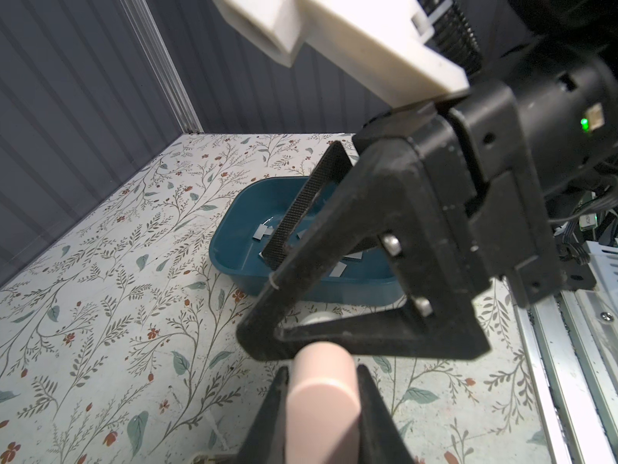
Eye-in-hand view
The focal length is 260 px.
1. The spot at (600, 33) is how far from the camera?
8.4 centimetres.
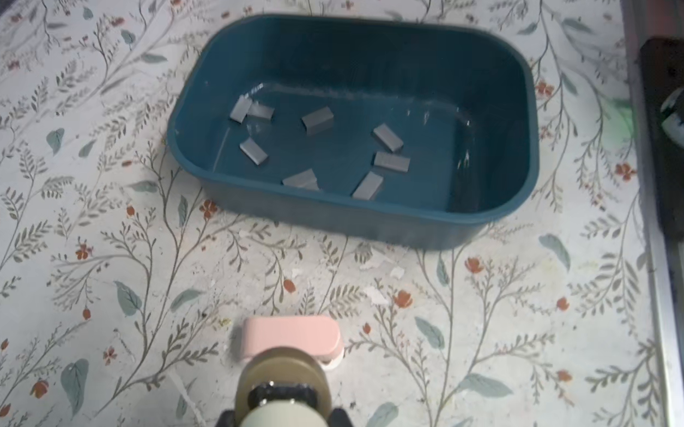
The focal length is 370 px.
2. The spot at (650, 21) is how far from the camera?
41.4 centimetres.
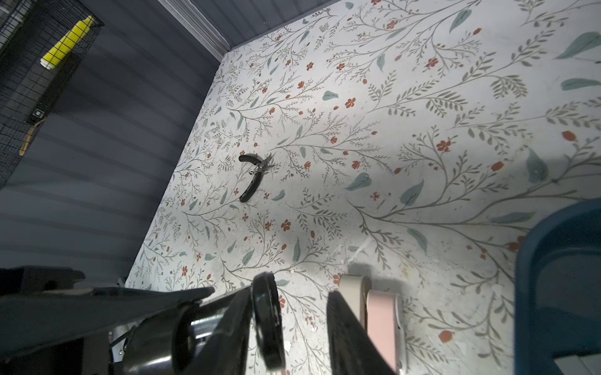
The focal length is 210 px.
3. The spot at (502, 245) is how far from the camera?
17.8 centimetres.
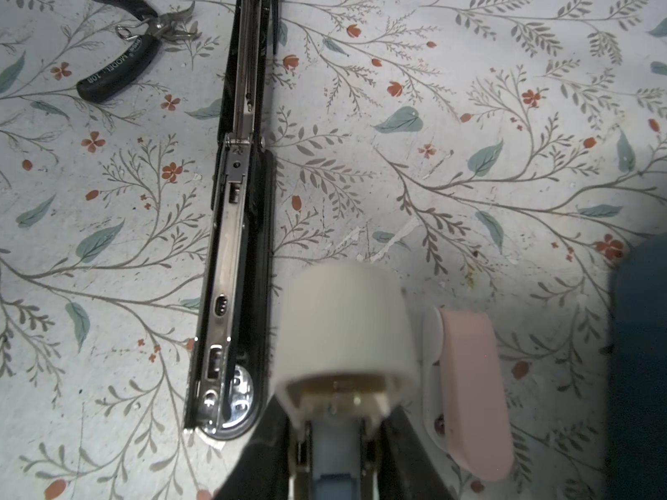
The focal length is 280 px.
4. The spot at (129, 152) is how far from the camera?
18.4 centimetres.
